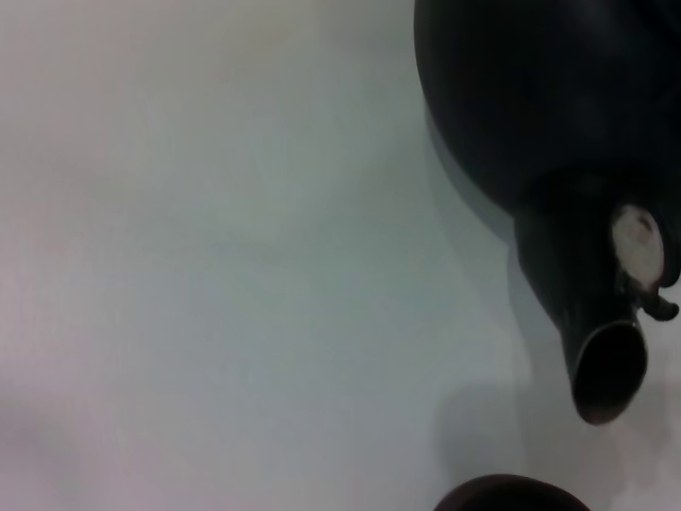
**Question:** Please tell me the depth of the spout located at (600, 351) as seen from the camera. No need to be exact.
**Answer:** The spout located at (600, 351) sits about 12 cm away.

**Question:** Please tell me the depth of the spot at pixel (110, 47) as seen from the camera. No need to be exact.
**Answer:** The spot at pixel (110, 47) sits about 20 cm away.

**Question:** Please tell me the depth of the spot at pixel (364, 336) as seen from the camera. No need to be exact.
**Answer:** The spot at pixel (364, 336) sits about 19 cm away.

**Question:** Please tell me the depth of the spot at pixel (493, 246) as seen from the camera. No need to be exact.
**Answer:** The spot at pixel (493, 246) sits about 20 cm away.

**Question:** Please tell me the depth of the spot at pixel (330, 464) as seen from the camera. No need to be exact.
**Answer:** The spot at pixel (330, 464) sits about 19 cm away.

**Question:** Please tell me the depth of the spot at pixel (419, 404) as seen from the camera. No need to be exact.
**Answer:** The spot at pixel (419, 404) sits about 19 cm away.

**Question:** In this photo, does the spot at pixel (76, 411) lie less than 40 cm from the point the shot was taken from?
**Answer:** Yep.

